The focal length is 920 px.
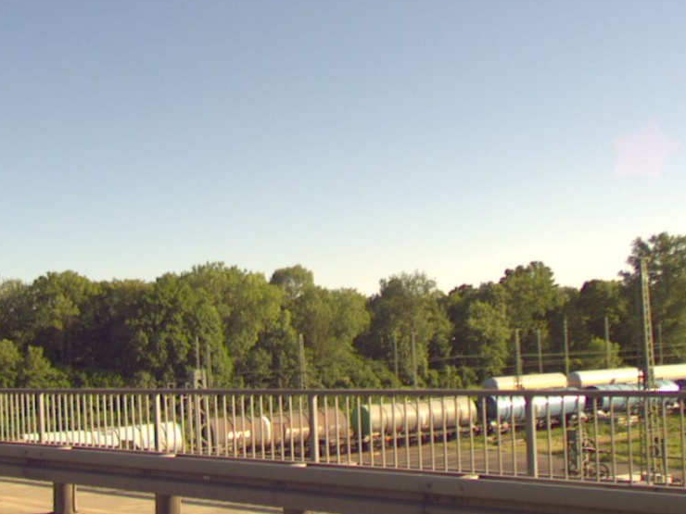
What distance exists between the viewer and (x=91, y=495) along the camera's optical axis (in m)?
9.08

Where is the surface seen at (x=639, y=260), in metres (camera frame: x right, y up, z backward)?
(17.88, -0.44, -61.84)

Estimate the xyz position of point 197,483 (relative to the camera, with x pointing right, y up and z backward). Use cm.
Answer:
(-109, -165, -677)

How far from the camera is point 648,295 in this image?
202 feet

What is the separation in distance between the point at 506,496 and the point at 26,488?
237 inches

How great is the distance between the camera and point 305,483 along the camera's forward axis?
21.2 feet

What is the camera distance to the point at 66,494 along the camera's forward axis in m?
9.15

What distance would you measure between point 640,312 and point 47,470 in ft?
190

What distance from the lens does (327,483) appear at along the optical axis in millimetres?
6290

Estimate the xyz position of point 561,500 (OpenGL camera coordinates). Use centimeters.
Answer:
(122, -136, -549)

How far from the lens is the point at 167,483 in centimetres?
697

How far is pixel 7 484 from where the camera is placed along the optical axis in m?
9.88

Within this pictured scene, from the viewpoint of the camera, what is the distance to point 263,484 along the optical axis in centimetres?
652

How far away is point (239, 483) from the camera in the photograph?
6604mm
